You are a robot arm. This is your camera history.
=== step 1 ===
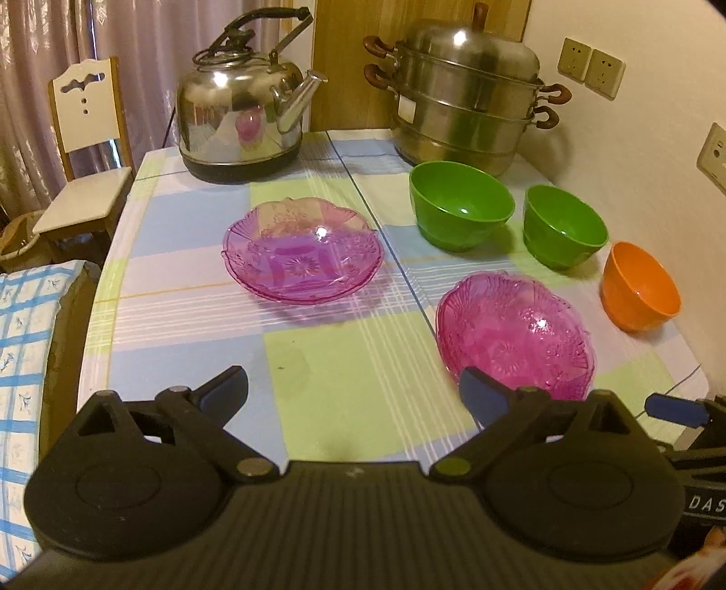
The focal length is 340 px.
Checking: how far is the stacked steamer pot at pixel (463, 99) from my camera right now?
17.8 in
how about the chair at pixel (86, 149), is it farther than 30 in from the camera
yes
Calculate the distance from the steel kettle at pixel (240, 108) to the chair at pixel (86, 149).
51.0 in
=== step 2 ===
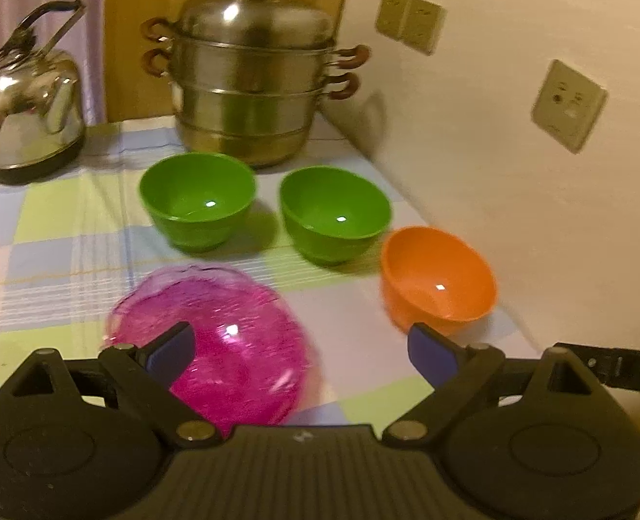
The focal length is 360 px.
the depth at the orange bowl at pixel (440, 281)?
18.0 in
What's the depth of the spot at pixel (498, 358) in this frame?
3.5 in
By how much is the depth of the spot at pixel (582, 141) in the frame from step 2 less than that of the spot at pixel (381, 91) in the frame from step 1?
12.3 in
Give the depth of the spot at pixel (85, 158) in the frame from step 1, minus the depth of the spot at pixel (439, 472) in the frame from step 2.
41.8 in
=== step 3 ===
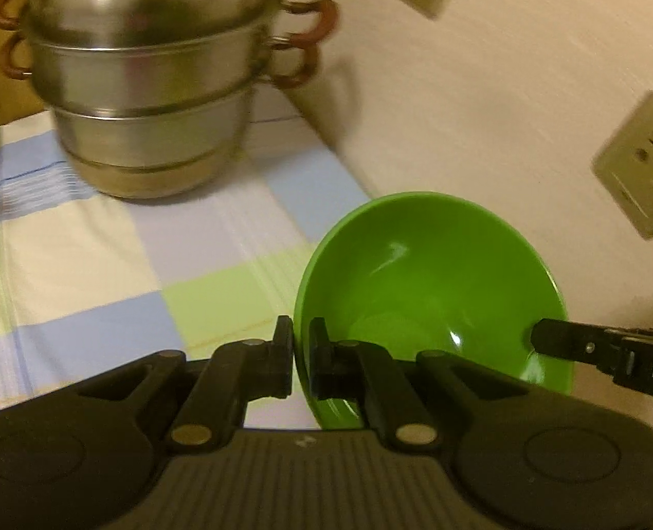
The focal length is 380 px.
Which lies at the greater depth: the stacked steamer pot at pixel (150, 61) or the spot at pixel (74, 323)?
the spot at pixel (74, 323)
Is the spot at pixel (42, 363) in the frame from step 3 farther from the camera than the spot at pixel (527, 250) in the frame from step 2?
no
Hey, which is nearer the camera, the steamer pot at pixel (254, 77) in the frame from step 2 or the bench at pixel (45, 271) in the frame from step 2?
the bench
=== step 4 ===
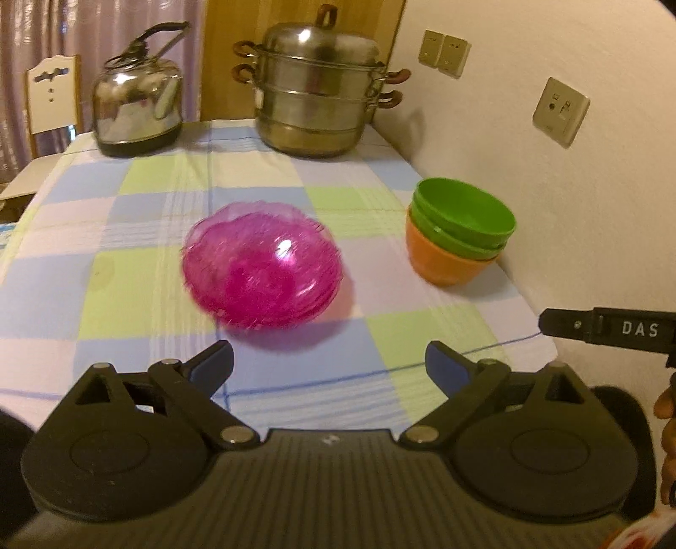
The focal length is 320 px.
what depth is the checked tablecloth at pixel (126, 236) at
15.6 in
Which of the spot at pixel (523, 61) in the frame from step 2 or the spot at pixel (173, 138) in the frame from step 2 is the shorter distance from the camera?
the spot at pixel (523, 61) in the frame from step 2
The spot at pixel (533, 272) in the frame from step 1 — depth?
17.1 in
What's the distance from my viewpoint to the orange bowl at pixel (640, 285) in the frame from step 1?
15.5 in
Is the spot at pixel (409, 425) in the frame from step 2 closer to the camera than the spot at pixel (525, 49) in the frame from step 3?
yes
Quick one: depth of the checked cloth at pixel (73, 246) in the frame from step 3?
13.9 in
